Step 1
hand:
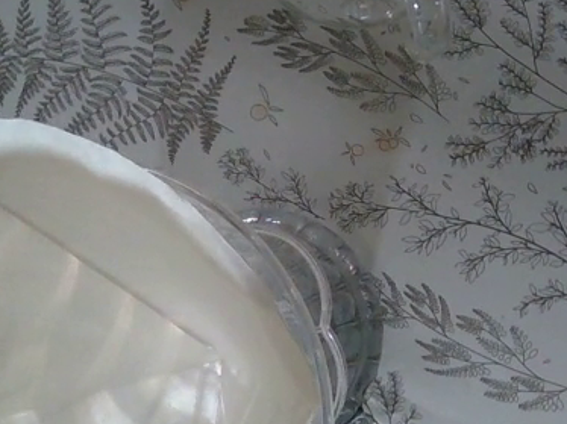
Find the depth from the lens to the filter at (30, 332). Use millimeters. approximately 147 mm
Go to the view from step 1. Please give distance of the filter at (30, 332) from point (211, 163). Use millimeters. approximately 163 mm
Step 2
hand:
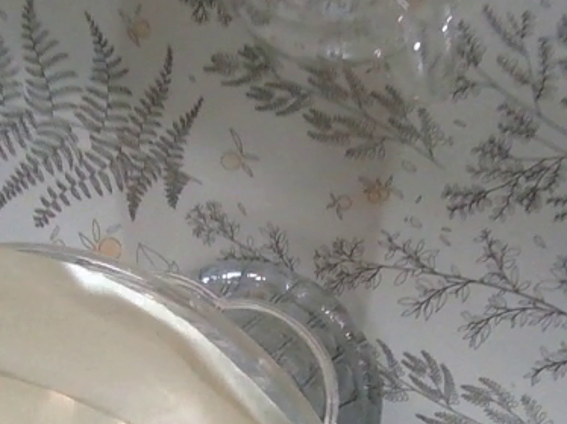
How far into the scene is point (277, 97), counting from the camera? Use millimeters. approximately 259 mm
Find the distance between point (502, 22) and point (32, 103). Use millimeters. approximately 209 mm
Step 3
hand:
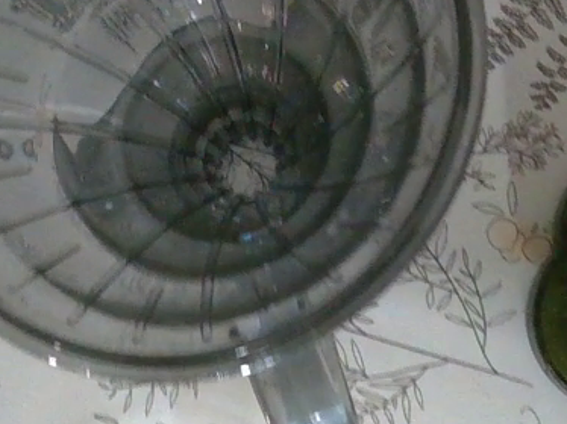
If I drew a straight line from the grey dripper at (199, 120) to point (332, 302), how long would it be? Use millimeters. approximately 92 mm
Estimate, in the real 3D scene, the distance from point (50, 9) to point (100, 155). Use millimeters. approximately 34 mm
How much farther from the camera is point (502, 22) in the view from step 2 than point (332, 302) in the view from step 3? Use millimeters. 159 mm
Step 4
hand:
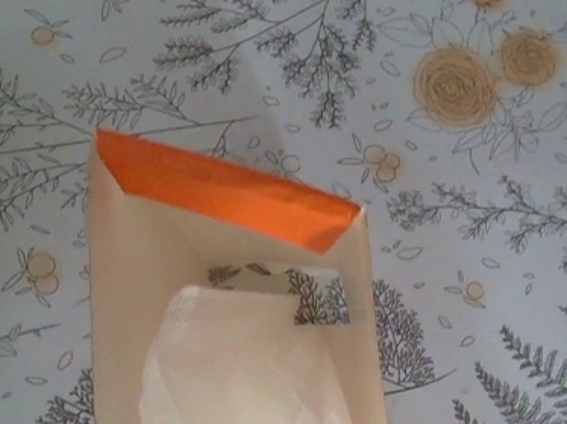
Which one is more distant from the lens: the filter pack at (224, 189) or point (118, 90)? point (118, 90)
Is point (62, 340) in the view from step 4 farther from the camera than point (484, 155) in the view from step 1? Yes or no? no
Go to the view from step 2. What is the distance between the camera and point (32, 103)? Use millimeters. approximately 276 mm
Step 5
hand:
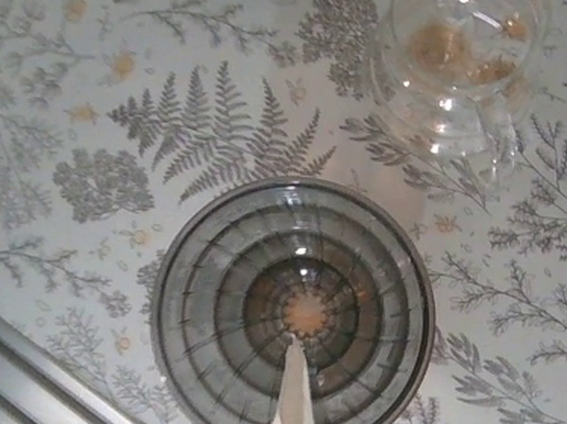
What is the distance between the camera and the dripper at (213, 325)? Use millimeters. approximately 236 mm
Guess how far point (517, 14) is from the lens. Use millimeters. approximately 386 mm
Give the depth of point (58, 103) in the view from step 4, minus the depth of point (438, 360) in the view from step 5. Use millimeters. -116 mm
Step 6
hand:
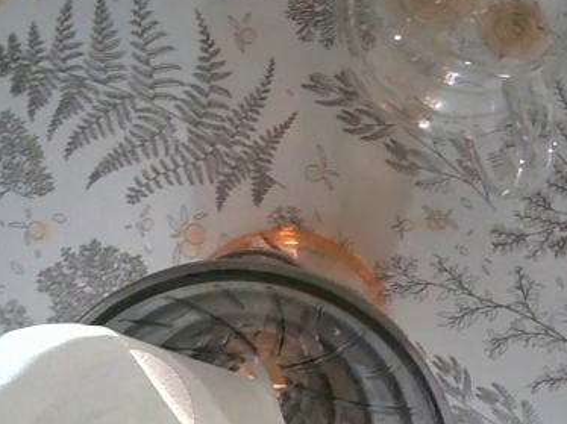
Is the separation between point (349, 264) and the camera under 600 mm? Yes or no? yes
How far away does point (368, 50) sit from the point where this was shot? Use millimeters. approximately 290 mm
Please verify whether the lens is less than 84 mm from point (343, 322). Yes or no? no
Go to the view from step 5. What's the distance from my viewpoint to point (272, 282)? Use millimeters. approximately 253 mm
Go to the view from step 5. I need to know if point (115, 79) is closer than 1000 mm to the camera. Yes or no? yes
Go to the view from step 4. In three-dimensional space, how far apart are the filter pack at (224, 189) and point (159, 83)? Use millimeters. approximately 158 mm
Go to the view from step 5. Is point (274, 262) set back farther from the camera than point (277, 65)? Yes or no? no
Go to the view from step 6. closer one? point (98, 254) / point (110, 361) point (110, 361)
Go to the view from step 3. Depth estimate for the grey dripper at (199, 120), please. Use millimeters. approximately 167 mm
